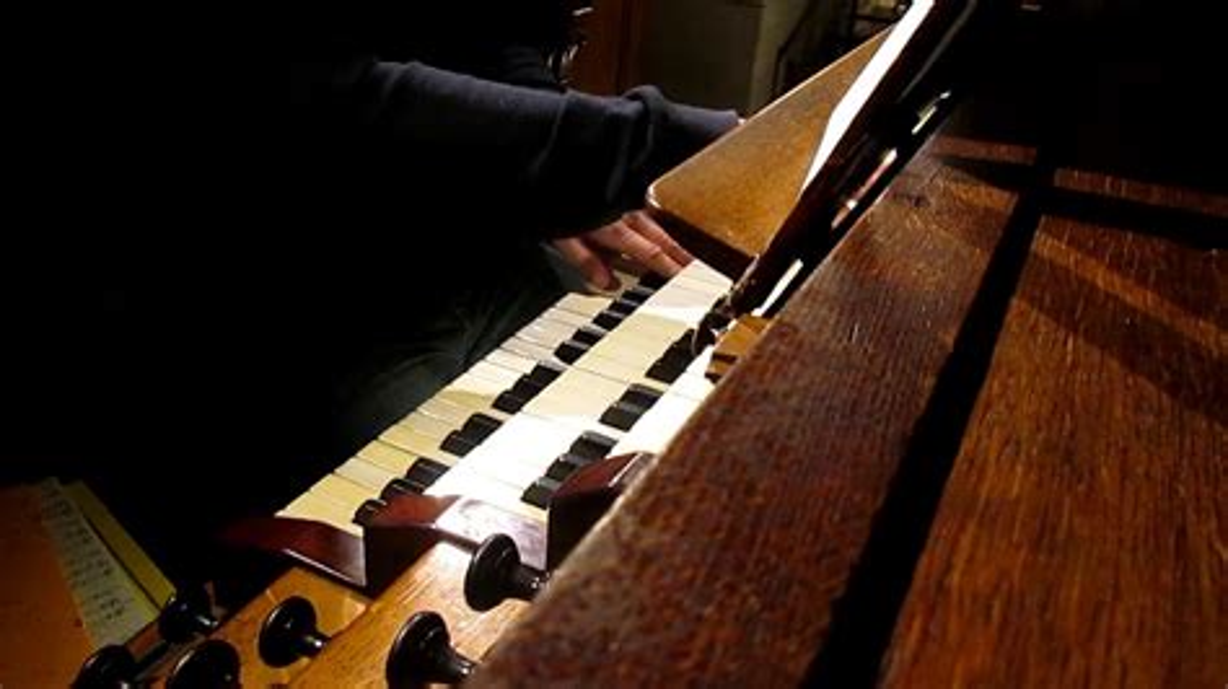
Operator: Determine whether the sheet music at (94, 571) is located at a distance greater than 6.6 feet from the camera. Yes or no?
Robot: No
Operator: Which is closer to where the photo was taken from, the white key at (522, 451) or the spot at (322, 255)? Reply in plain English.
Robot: Closer: the white key at (522, 451)
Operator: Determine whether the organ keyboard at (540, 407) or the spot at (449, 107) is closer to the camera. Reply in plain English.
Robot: Closer: the organ keyboard at (540, 407)
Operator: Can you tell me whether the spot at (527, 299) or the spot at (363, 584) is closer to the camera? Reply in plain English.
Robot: the spot at (363, 584)
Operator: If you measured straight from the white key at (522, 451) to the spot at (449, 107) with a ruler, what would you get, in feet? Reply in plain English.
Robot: The distance is about 1.4 feet.
